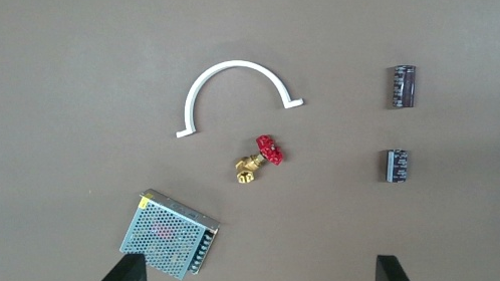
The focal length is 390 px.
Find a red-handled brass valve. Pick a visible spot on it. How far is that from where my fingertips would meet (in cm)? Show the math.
Where the fingertips would meet: at (260, 276), depth: about 16.4 cm
Red-handled brass valve: at (249, 165), depth: about 59.2 cm
Ahead = object depth - fingertip depth = 59.2 - 16.4 = 42.8 cm
Right of the fingertips: about -4.4 cm
Down from the fingertips: about -0.9 cm
Distance = sqrt(ahead^2 + right^2 + down^2) = sqrt(42.8^2 + (-4.4)^2 + (-0.9)^2) = 43.0 cm
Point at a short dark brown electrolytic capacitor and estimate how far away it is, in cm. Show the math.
Location: (404, 72)
Edges: (402, 108), (404, 66)
Apparent size = sqrt((404 - 402)^2 + (108 - 66)^2) = 42 px
Actual size: about 6.1 cm
Distance from the camera = focal length * actual size / apparent size = 390 * 6.1 / 42 = 56.6 cm
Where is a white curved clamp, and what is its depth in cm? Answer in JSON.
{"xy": [216, 69], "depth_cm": 59.3}
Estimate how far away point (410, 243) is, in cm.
62.1
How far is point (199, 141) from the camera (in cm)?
62.0
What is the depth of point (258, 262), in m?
0.635
